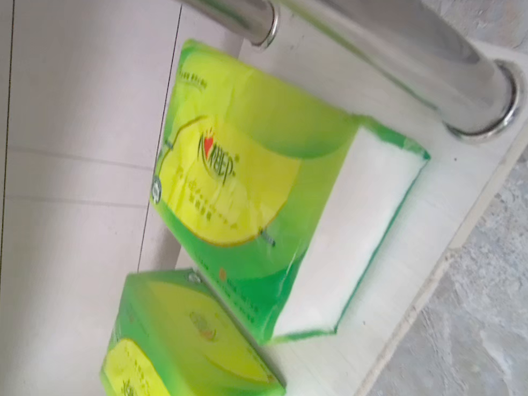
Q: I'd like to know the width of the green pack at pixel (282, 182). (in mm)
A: 133 mm
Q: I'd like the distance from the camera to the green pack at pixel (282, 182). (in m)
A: 0.149 m
